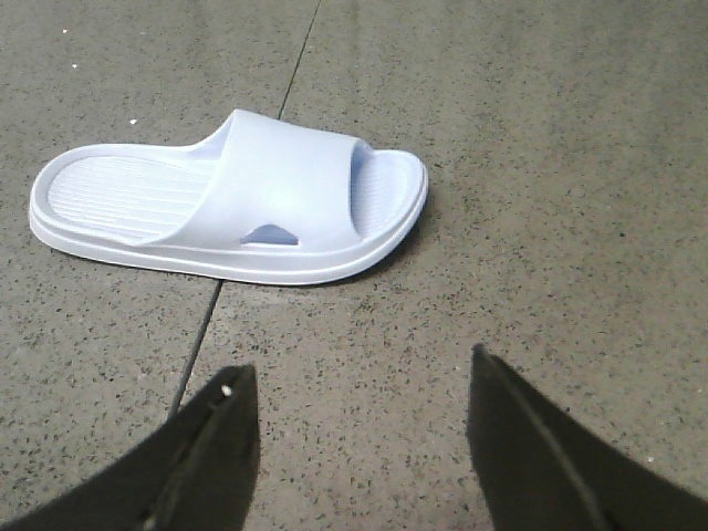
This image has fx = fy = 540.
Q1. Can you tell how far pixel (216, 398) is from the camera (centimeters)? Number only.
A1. 9.5

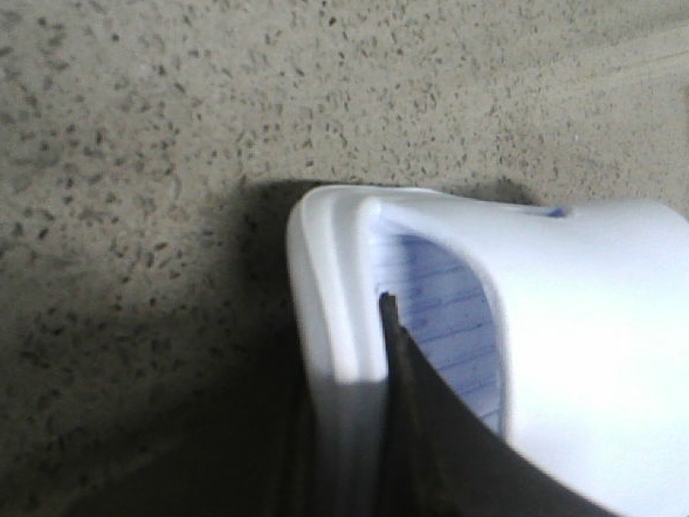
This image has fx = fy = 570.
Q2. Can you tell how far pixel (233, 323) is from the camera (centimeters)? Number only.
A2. 12.1

